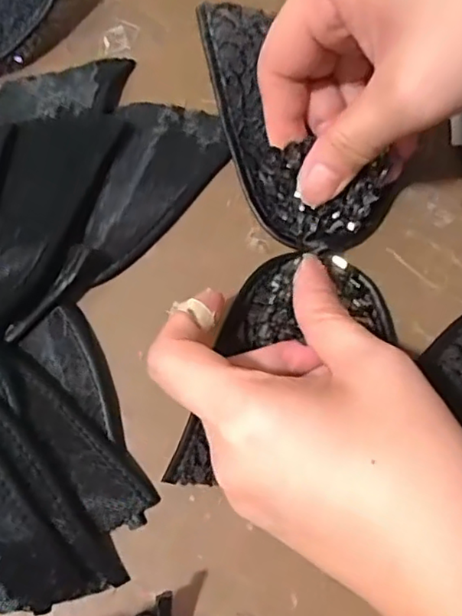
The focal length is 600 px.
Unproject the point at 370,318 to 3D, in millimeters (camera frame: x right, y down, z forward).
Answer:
(60, 6, 262)

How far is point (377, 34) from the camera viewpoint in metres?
0.210

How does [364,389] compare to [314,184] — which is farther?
[314,184]

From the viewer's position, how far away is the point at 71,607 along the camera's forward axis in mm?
229

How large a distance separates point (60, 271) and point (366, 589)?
6.77 inches

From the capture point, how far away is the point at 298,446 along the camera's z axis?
181 mm

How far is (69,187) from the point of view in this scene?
10.43 inches

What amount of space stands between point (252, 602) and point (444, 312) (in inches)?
5.88

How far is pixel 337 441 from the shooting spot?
0.595 feet

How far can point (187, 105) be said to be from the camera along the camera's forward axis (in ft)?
0.965

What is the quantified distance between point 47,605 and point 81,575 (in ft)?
0.061

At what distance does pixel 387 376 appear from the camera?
0.650ft

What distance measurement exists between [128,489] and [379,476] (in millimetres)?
107

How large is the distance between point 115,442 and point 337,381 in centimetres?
9.9

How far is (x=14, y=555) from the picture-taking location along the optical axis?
0.718 ft

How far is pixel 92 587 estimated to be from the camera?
0.230 meters

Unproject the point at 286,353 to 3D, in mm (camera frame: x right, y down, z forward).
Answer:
(22, 20, 241)

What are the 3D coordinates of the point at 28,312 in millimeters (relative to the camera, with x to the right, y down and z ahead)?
(-84, 3, 250)
